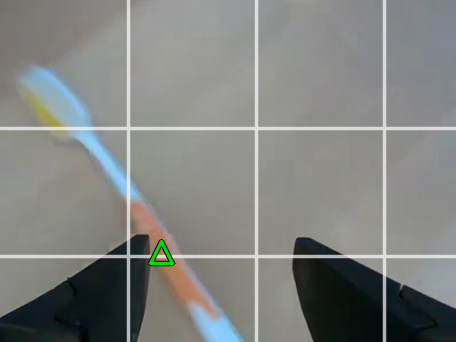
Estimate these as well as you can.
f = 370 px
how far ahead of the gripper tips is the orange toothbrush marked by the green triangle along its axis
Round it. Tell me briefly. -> Close to 5 cm.
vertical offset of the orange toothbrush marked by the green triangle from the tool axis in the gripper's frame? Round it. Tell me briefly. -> That's 3 cm down, gripper frame.
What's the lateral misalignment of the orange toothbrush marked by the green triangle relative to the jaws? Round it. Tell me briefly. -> My estimate is 2 cm left.
